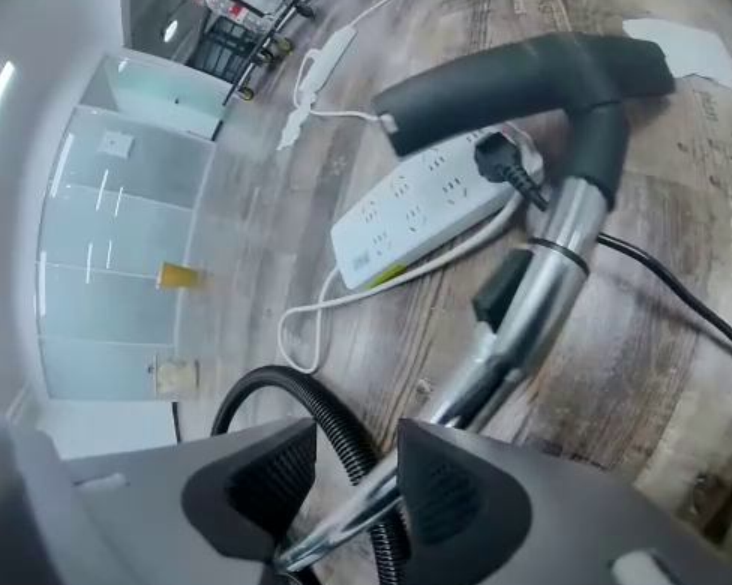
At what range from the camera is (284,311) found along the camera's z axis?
0.398 metres

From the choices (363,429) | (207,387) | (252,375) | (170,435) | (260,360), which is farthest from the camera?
(170,435)

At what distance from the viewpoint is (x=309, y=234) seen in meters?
0.368

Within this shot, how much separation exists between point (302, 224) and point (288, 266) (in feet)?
0.264

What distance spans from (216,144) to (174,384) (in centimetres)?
339.6

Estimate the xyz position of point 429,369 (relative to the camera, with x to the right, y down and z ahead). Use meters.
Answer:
(0.058, 0.069, 0.192)

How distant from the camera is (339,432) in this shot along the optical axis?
218mm

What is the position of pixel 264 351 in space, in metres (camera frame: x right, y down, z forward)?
(-0.214, 0.124, 0.442)

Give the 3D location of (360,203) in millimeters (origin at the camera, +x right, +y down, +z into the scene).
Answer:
(-5, -98, 242)

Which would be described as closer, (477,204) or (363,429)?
(477,204)

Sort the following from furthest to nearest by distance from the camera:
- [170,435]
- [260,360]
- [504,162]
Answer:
[170,435], [260,360], [504,162]

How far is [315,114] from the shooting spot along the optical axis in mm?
436

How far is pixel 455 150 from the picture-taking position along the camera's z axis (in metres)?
0.171

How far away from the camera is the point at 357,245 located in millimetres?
238

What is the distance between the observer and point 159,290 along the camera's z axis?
8.518ft

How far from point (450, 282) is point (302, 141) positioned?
47.9 cm

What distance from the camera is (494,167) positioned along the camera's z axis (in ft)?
0.451

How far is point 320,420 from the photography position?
0.790 feet

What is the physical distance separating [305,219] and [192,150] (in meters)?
3.689

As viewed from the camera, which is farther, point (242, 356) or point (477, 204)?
point (242, 356)

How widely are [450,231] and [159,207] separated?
12.538 ft

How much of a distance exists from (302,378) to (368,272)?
0.607ft
